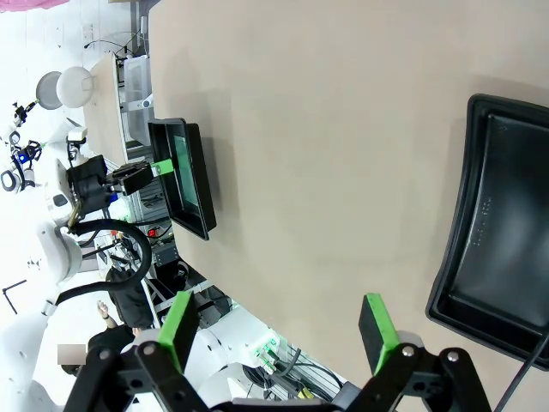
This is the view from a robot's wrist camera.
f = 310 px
<question>I need to know which is nearer the camera, the surface at x=129, y=76 or the surface at x=293, y=111.</question>
<answer>the surface at x=293, y=111</answer>
<question>What's the range from the camera to the surface at x=342, y=82?</question>
<answer>26.9 centimetres</answer>
<question>Let me know the depth of the surface at x=449, y=117.</question>
<answer>20.6 centimetres</answer>
<question>Does the surface at x=299, y=293 lie beyond 71 centimetres of the camera?</question>
<answer>no</answer>
<question>Could you estimate how far the surface at x=509, y=294 is from the camera?</question>
<answer>20.1 centimetres</answer>
<question>What's the depth of the surface at x=508, y=209 in this frame?</question>
<answer>18.9 centimetres</answer>
